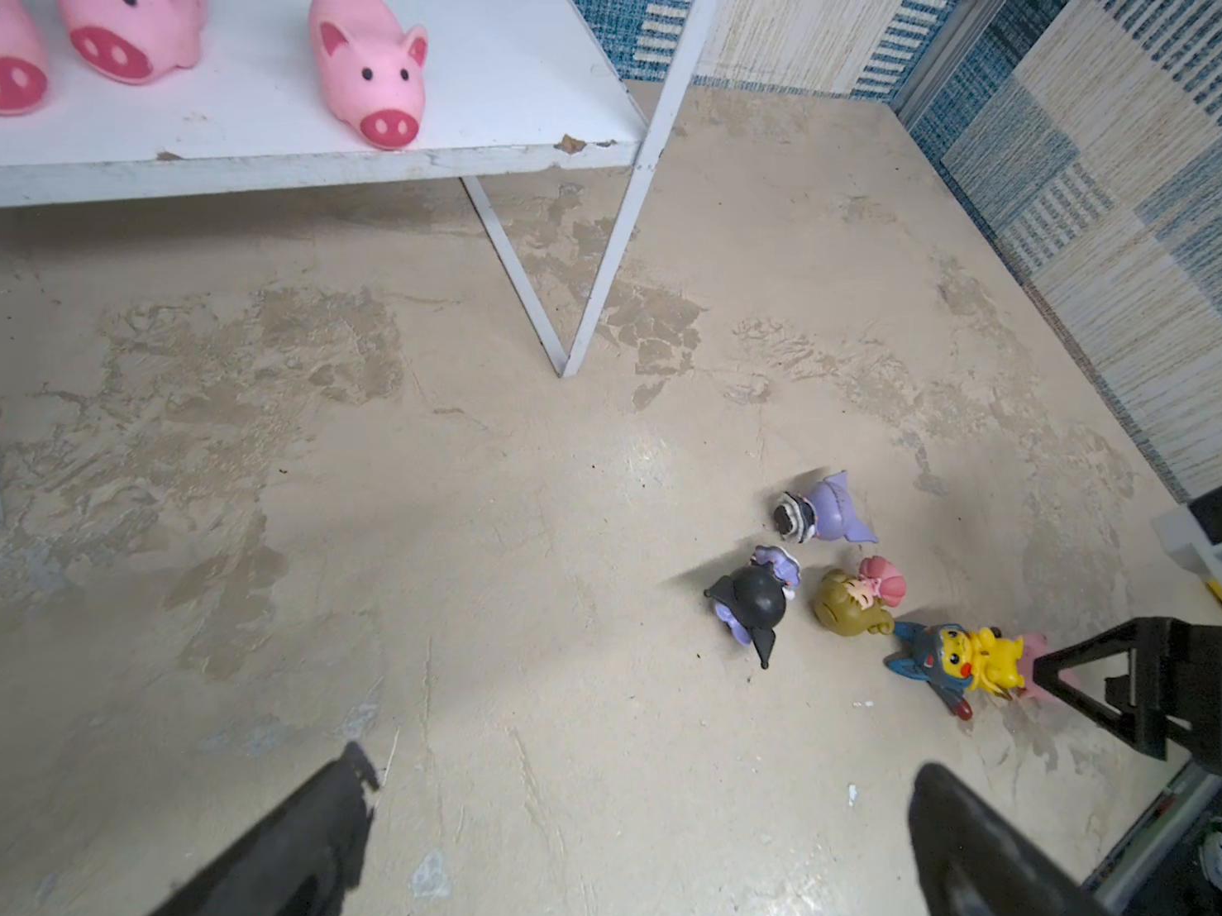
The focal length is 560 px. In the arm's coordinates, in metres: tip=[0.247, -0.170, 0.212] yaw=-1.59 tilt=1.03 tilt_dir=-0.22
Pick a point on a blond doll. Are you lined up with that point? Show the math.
Blond doll: pixel (854, 597)
Spot straight below the gripper: (497, 822)
Gap right in the image ≈ 0.196 m
Gap up in the image ≈ 0.109 m
Image right, in the arm's axes = (cos(yaw), sin(yaw)) = (cos(-1.59), sin(-1.59)) = (-0.019, -1.000)
Image up, in the arm's axes = (-sin(yaw), cos(yaw)) = (1.000, -0.019)
Move = gap right × image right + gap up × image up = 0.196 × (-0.019, -1.000) + 0.109 × (1.000, -0.019) = (0.105, -0.198) m
Goal = tip + move = (0.247, -0.170) + (0.105, -0.198) = (0.352, -0.368) m
Distance to move = √(0.105² + (-0.198)²) = 0.224 m
Lined up (within 0.02 m)? 0.224 ≥ 0.02, so no
